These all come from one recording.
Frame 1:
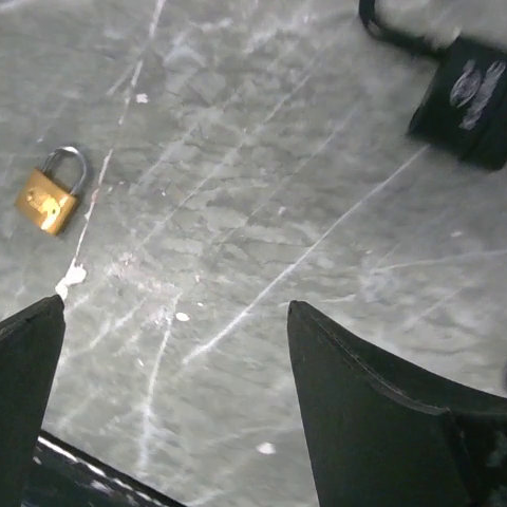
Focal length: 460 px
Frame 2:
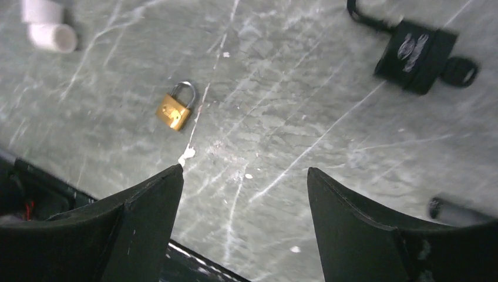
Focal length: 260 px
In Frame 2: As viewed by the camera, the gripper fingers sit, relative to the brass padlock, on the right.
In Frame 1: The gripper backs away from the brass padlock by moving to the right.
